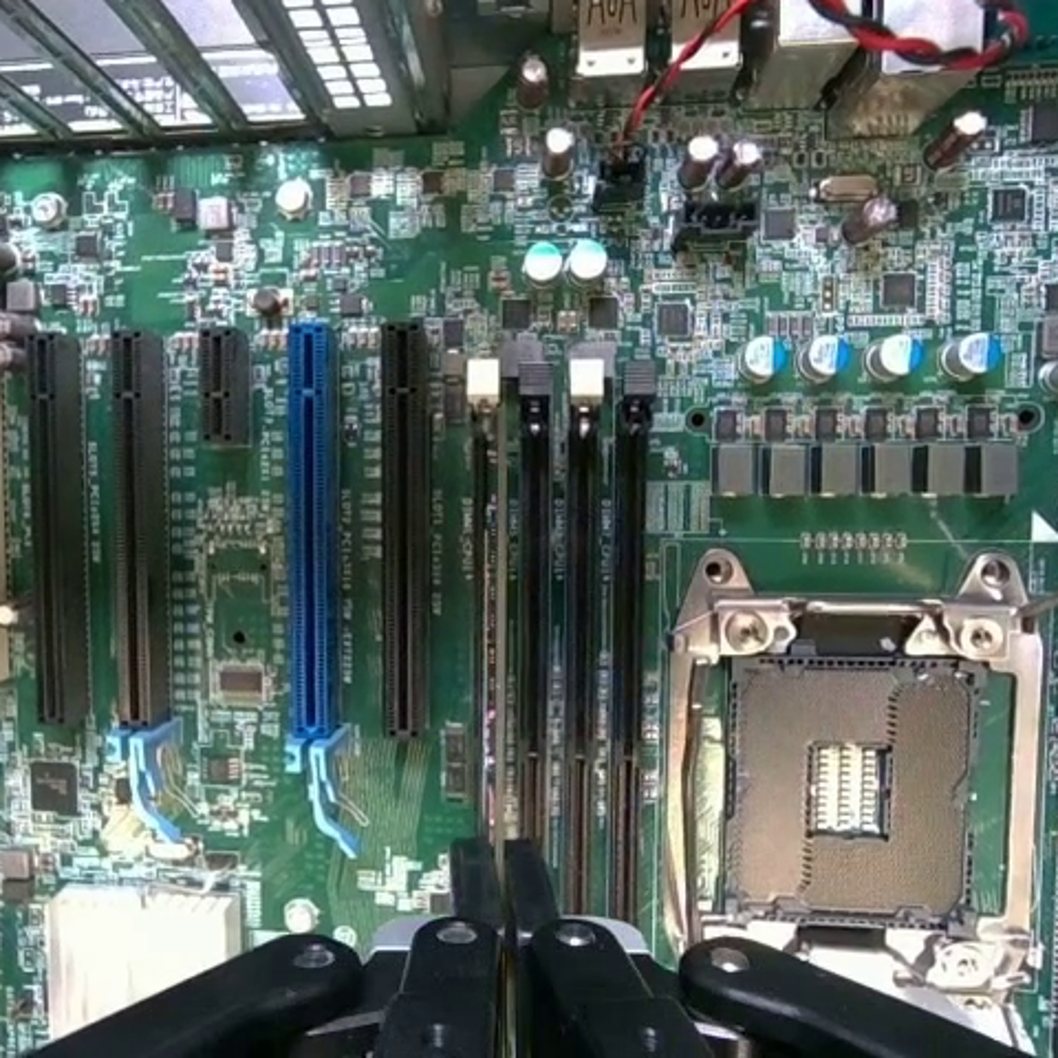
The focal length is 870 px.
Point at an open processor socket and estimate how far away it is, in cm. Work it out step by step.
Pixel: (851, 783)
Edges: (666, 790), (1036, 799)
Span in the image = sqrt((1036 - 666)^2 + (799 - 790)^2) = 370 px
True span ≈ 7.7 cm
Distance = focal length * true span / span in the image = 870 * 7.7 / 370 = 18.1 cm
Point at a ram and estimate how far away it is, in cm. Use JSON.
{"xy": [490, 618], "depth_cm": 19.2}
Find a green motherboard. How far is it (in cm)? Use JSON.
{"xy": [254, 662], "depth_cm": 20.2}
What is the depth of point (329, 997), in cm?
8.9
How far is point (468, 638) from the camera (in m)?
0.195
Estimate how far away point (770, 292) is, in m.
0.183
